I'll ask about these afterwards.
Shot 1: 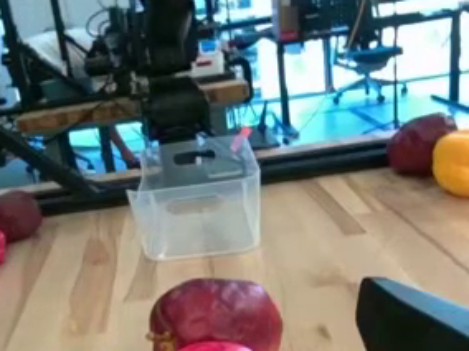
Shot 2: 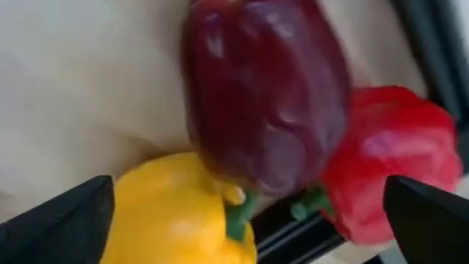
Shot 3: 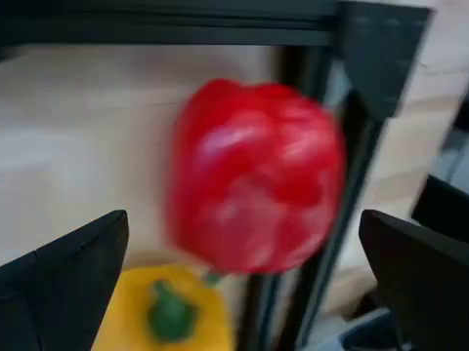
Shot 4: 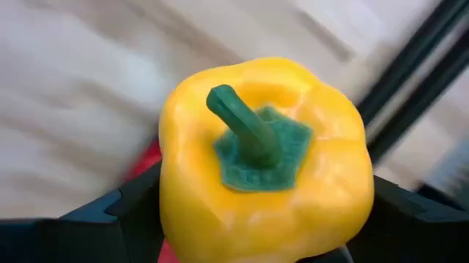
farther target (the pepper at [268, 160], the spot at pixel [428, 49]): The spot at pixel [428, 49]
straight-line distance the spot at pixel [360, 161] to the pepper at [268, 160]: 2.8 cm
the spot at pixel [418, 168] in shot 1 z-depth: 73.0 cm
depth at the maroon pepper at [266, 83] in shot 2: 13.8 cm
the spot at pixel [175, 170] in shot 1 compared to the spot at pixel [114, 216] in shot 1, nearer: The spot at pixel [175, 170] in shot 1
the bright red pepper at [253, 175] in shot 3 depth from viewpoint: 12.1 cm
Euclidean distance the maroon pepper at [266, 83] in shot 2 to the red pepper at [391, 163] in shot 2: 8.2 cm
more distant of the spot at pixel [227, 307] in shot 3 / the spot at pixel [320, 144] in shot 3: The spot at pixel [227, 307] in shot 3
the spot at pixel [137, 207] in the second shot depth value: 18.0 cm
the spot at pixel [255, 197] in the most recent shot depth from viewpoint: 6.4 cm
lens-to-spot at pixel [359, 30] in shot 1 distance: 395.1 cm
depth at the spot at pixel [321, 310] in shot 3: 33.8 cm
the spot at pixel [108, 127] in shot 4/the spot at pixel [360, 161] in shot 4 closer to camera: The spot at pixel [360, 161] in shot 4
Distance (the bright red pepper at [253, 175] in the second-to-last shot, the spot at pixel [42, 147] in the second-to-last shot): 9.8 cm
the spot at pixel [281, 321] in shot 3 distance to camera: 31.0 cm
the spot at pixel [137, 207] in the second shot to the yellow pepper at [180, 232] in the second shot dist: 2.4 cm
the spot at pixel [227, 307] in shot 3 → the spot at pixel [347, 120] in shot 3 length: 18.0 cm
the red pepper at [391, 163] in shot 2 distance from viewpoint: 17.9 cm
